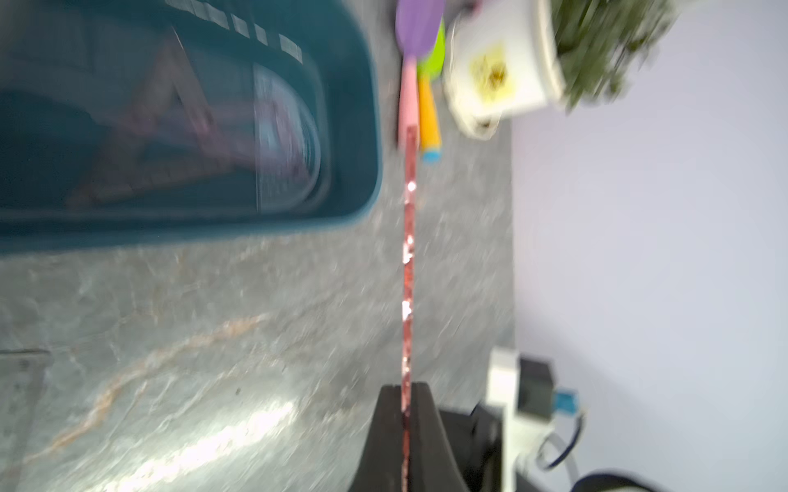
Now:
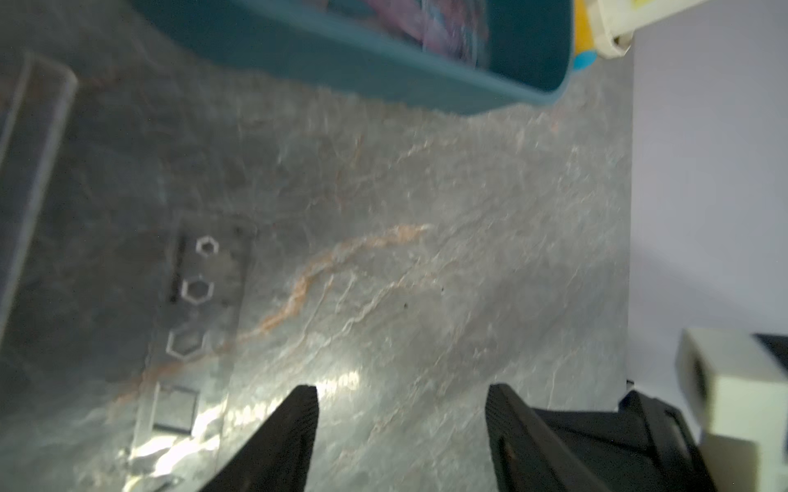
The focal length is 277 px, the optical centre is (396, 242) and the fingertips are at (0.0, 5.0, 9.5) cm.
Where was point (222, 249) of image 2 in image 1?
[6, 383]
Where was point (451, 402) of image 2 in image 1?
[296, 469]
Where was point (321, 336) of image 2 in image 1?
[130, 439]
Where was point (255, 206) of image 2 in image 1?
[49, 338]
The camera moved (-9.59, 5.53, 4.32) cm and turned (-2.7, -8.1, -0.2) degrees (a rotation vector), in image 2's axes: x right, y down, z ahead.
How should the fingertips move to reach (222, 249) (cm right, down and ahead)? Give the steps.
Match in image 1: (6, 383)
Lens distortion: small
Without the rotation = (6, 383) rotated by (2.7, 8.1, 0.2) degrees = (109, 345)
Shift in x = 109 - 222 = -113 px
Pixels from centre = 109 - 396 = -287 px
Depth = (focal length * move right - pixels from centre * move ahead) / shift = (277 * (-9.59) - (-287) * 4.32) / (-113) = (-2656.43 - (-1239.84)) / (-113) = -1416.59 / (-113) = 12.5 cm
Right of the camera = (x - centre x) * depth / focal length = (222 - 396) * 12.5 / 277 = -7.9 cm
Down from the camera = (y - centre y) * depth / focal length = (249 - 242) * 12.5 / 277 = 0.3 cm
Offset = (right, down, depth) - fingertips = (-7.9, 0.3, 12.5) - (0.0, 5.0, 9.5) = (-7.9, -4.7, 3.0) cm
Between the fingers? no
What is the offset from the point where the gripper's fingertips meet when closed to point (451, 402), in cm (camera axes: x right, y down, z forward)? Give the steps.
Match in image 1: (296, 469)
Lens distortion: small
Without the rotation = (296, 469) rotated by (2.7, 8.1, 0.2) degrees = (340, 440)
Shift in x = 340 - 451 = -111 px
Pixels from centre = 340 - 396 = -56 px
Depth = (focal length * move right - pixels from centre * move ahead) / shift = (277 * (-9.59) - (-56) * 4.32) / (-111) = (-2656.43 - (-241.92)) / (-111) = -2414.51 / (-111) = 21.8 cm
Right of the camera: about 4.4 cm
Down from the camera: about 11.8 cm
Offset = (right, down, depth) - fingertips = (4.4, 11.8, 21.8) - (0.0, 5.0, 9.5) = (4.4, 6.8, 12.3) cm
Between the fingers? no
